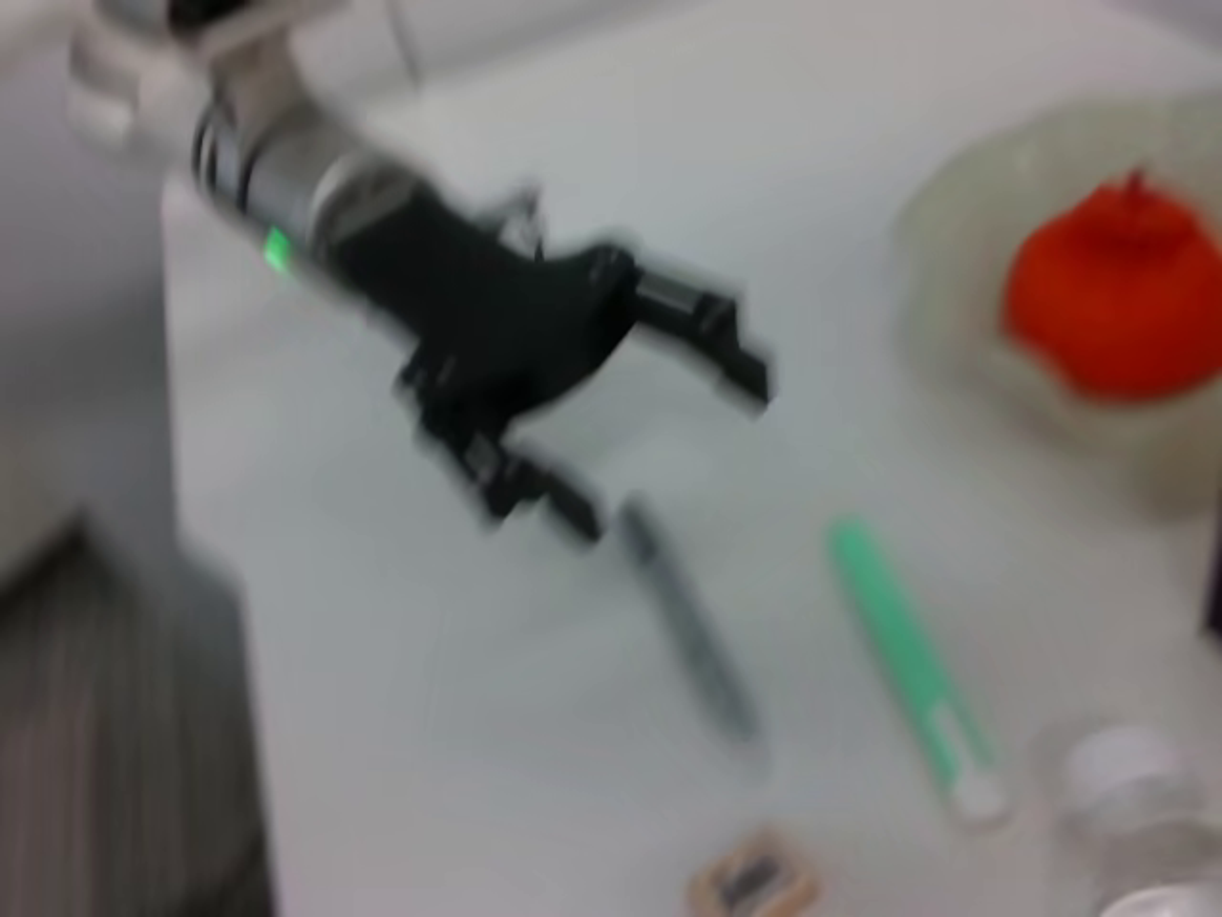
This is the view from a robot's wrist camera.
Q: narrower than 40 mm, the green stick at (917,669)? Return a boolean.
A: True
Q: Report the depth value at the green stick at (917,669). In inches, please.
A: 15 in or so.
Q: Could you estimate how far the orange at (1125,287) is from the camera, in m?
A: Maybe 0.43 m.
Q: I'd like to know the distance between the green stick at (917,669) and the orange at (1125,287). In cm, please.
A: Close to 17 cm.
